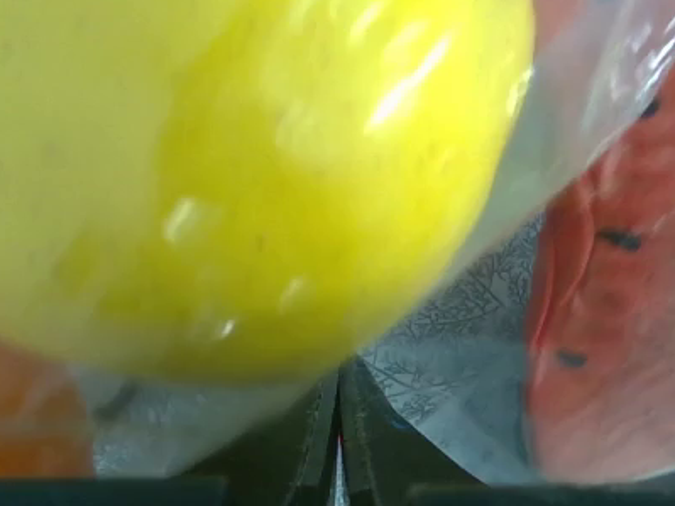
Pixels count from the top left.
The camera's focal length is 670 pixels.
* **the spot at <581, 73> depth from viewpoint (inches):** 5.7
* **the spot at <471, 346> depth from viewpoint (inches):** 6.6
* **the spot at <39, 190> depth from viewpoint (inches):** 3.7
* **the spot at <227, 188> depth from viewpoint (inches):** 3.7
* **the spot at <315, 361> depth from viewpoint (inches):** 4.4
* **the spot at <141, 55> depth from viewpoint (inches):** 3.5
